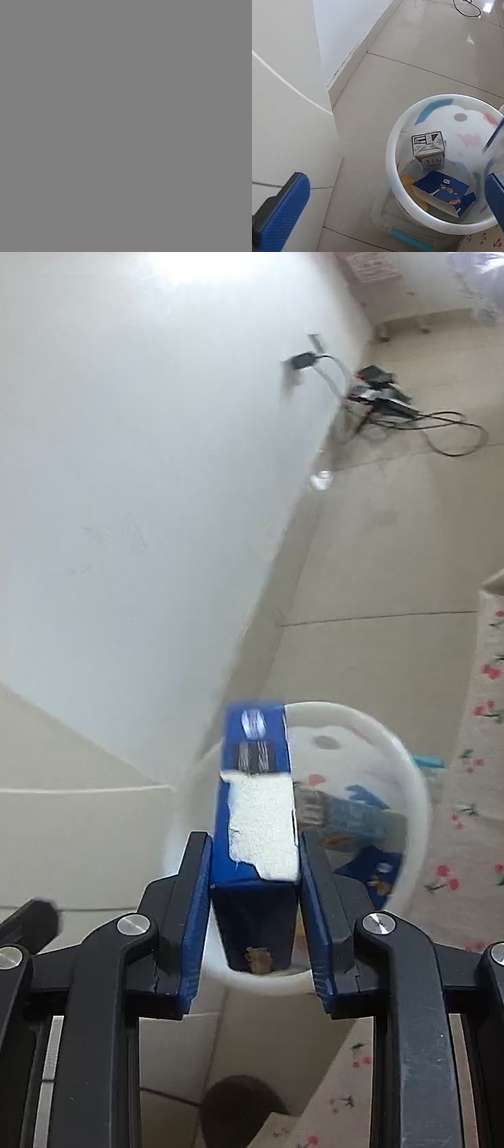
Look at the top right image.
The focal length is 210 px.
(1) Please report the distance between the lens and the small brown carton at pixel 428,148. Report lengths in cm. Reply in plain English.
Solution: Depth: 31.0cm.
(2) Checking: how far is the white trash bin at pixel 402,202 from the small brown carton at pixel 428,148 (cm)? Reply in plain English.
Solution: Just about 11.9cm.
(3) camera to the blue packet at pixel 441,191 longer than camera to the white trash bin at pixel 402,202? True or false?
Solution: true
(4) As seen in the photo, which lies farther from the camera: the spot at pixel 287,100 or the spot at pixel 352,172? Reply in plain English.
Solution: The spot at pixel 352,172 is the more distant one.
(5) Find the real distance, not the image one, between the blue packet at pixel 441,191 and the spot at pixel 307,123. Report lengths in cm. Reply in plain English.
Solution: Estimated: 25.6cm.
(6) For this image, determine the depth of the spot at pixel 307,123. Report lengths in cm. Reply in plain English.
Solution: 26.6cm from the camera.
